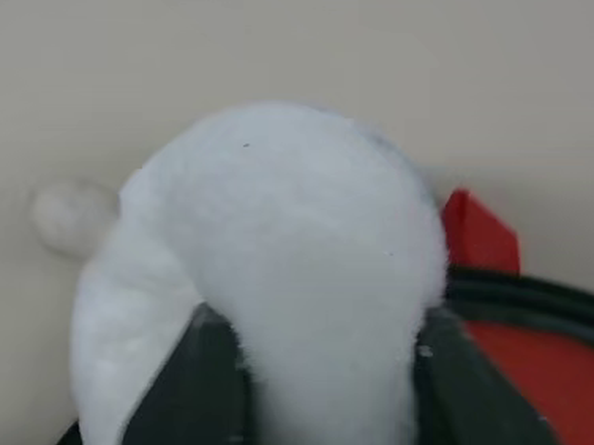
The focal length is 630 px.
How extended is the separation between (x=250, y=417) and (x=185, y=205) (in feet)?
0.10

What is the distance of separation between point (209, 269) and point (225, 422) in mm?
25

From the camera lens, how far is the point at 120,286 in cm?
9.1

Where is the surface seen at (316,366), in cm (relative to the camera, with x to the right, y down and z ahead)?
(0.2, 1.6, 6.8)

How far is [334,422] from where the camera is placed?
67 millimetres

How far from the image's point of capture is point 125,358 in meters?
0.09

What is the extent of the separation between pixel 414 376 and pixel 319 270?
1.6 cm

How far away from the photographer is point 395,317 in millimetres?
71

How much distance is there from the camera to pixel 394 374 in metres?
0.07

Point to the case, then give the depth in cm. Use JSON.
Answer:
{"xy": [574, 316], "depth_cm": 14.2}

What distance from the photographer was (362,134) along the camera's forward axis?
84 millimetres

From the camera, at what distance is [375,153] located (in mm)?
81

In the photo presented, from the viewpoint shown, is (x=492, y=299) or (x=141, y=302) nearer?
(x=141, y=302)

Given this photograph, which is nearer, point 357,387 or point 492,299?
point 357,387

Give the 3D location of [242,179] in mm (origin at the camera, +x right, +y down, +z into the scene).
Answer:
(-7, -5, 80)

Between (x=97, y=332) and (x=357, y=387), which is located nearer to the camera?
(x=357, y=387)

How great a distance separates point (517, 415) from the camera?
6.3cm

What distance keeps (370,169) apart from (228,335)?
0.03 meters
